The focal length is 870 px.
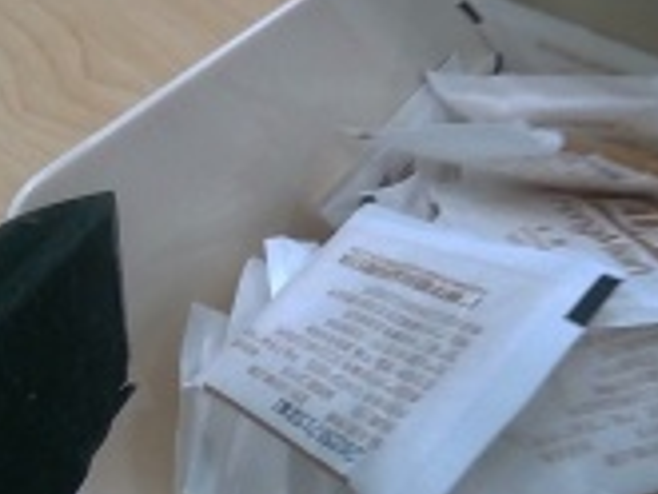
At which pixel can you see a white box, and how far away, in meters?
[213,117], 0.157 meters

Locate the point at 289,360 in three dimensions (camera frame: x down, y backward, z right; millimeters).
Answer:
(19, -150, -7)

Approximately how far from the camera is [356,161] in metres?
0.183

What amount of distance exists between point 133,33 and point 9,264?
27.7cm

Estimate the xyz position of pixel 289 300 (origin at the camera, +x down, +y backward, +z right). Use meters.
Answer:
(0.010, -0.160, -0.007)

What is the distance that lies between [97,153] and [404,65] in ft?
0.244

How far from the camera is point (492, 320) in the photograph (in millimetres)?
136

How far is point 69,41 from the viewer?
339 mm

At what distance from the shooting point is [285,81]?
165 mm

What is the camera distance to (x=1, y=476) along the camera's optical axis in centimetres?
7.1

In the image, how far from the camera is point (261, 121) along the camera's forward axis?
0.167m

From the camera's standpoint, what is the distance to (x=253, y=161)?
171 millimetres

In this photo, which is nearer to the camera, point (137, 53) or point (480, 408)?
point (480, 408)

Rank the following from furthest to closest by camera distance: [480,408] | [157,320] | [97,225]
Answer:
[157,320] > [480,408] > [97,225]

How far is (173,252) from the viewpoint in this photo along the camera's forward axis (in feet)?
0.553

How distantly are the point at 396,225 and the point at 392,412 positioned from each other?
0.136 ft

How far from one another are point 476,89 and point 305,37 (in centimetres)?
3.9

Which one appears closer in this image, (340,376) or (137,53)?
(340,376)
